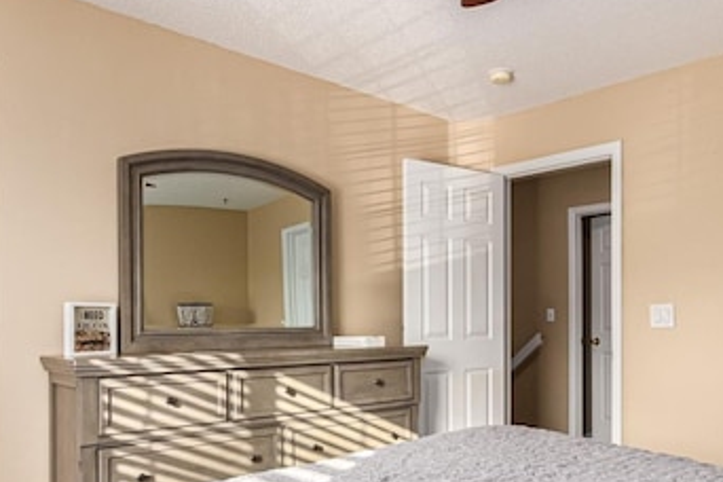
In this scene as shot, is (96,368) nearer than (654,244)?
Yes

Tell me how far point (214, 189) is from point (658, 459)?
2300mm

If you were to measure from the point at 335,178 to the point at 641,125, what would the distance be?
1727 millimetres

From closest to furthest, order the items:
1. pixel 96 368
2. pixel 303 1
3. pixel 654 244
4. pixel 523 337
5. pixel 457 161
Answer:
pixel 96 368 < pixel 303 1 < pixel 654 244 < pixel 457 161 < pixel 523 337

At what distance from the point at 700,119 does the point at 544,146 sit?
0.94 metres

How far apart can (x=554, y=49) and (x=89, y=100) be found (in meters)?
2.17

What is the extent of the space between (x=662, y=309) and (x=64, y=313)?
2913 millimetres

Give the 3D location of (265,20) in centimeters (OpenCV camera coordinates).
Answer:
(-41, -96, 293)

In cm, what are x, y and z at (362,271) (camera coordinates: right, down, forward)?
(2, 19, 368)

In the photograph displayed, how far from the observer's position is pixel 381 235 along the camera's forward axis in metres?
3.78

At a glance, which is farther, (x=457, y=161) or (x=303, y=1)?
(x=457, y=161)

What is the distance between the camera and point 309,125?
354cm

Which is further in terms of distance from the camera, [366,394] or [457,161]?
[457,161]

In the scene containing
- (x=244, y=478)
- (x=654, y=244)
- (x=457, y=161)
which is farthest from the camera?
(x=457, y=161)

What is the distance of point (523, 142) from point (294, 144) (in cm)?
152

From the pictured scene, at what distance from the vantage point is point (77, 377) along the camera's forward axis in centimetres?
227

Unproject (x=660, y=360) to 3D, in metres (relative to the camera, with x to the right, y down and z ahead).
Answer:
(1.63, 0.65, 3.22)

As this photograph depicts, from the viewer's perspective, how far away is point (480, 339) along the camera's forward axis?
3.95 metres

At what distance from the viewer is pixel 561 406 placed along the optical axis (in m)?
4.95

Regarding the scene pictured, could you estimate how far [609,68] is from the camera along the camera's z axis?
3.37m

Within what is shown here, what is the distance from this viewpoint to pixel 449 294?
12.6 ft

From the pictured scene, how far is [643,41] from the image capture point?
3039 millimetres

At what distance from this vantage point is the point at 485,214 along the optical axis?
4053mm
